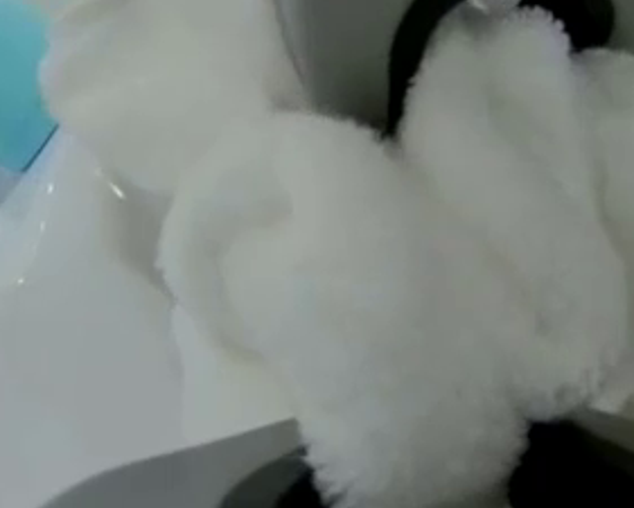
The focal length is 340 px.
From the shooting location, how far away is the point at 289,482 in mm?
66

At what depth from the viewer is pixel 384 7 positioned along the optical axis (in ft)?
0.148

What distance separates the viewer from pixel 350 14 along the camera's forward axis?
4.6 centimetres

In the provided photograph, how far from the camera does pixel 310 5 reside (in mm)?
45

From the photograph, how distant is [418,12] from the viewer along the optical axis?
0.046 m

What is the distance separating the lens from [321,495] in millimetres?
69

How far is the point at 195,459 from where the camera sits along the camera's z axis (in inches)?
3.02

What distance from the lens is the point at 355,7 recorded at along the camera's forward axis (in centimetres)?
4.5
